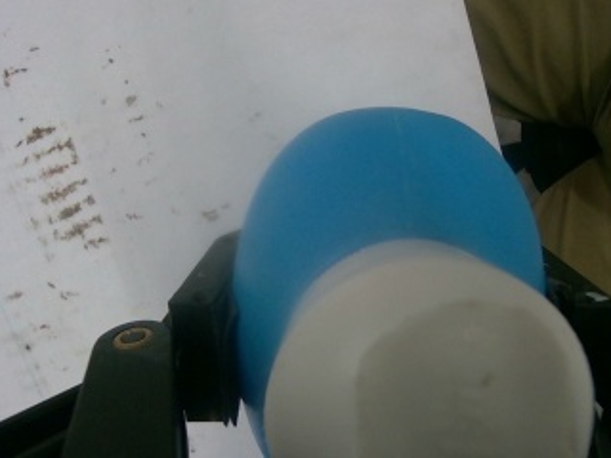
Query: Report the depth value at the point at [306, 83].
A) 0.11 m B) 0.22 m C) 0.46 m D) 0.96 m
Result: B
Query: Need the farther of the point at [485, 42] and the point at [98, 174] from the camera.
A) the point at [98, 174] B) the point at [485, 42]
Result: B
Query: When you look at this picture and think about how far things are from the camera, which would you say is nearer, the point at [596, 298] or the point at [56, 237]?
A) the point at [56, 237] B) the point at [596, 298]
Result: B
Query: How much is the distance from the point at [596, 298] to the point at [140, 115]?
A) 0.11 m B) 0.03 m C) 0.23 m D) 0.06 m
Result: C
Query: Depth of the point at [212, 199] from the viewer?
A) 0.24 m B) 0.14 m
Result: A
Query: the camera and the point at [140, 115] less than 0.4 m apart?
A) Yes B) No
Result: A
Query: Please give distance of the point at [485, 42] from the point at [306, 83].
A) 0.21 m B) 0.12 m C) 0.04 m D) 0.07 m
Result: A
